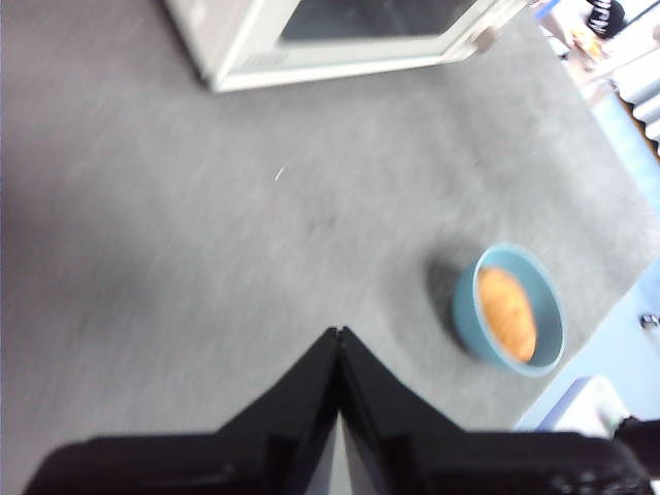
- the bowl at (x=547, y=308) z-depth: 472 mm.
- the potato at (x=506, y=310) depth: 420 mm.
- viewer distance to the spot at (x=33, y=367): 273 mm.
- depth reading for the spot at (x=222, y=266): 356 mm.
